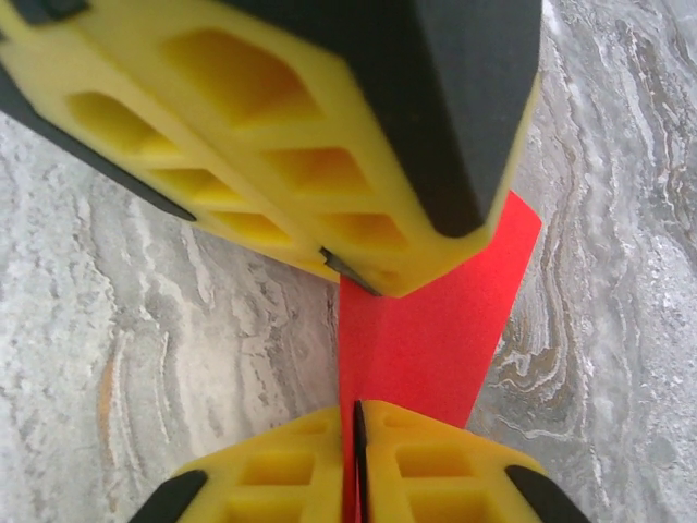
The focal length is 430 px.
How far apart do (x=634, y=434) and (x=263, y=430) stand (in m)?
0.13

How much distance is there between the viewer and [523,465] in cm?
6.3

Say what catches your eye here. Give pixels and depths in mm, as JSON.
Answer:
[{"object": "paper", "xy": [436, 327], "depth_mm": 122}]

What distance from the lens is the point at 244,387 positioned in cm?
10.3

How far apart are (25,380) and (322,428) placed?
0.205 ft

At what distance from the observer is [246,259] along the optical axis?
11.5 centimetres

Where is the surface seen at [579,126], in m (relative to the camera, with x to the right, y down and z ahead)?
(0.112, -0.066, 0.206)

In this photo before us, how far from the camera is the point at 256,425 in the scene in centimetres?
10.1

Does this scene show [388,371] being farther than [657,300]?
No

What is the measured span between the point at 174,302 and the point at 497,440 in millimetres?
99

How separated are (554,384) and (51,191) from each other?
0.517 ft

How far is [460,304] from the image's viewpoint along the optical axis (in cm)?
12.8

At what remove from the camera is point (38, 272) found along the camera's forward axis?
94mm

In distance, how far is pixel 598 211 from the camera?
0.19m

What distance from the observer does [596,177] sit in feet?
0.64

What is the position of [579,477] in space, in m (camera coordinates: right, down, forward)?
(0.073, 0.068, 0.133)

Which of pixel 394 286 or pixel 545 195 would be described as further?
pixel 545 195

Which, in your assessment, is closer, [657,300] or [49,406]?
[49,406]
